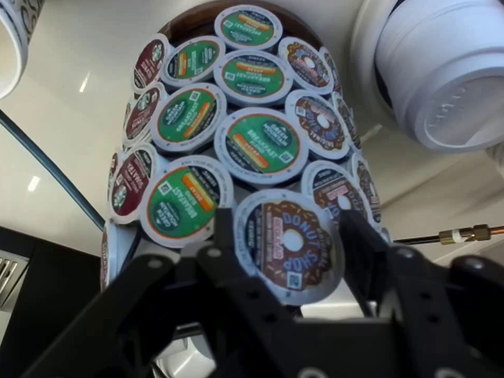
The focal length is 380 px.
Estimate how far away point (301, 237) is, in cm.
17.9
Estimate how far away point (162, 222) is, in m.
0.20
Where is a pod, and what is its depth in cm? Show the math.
Pixel: (286, 234)
Endpoints: (240, 203), (336, 285)
Size in pixels = sqrt((336 - 240)^2 + (285 - 203)^2) = 126 px
Physical size: about 5.7 cm
Depth = focal length * physical size / size in pixels = 380 * 5.7 / 126 = 17.2 cm
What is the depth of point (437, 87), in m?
0.27
